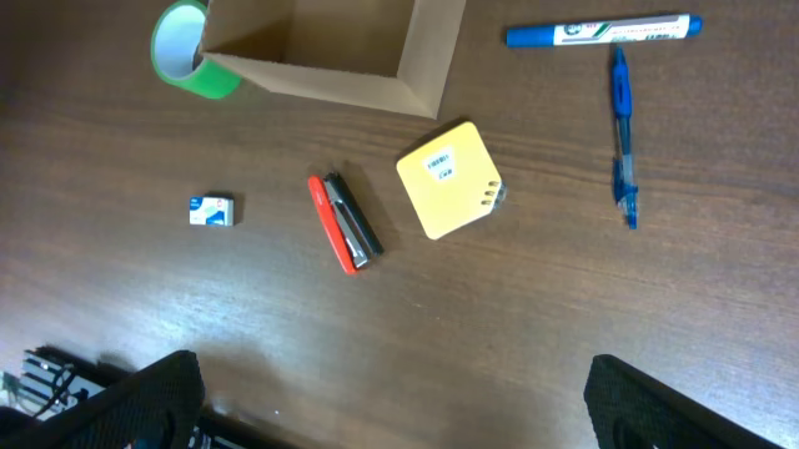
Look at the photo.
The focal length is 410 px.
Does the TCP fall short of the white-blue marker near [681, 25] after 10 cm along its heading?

Yep.

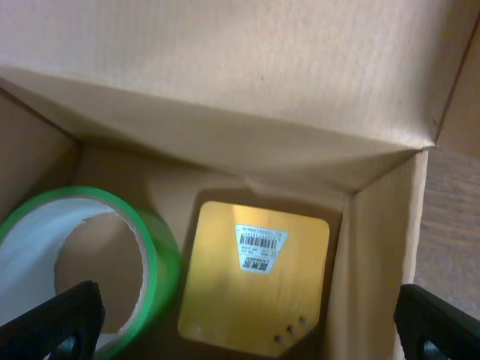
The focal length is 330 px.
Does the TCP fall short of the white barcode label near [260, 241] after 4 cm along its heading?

Yep.

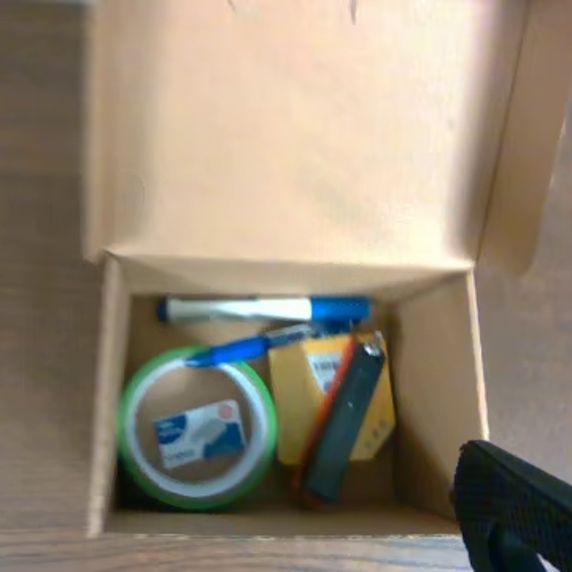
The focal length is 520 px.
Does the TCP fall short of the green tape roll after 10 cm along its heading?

Yep.

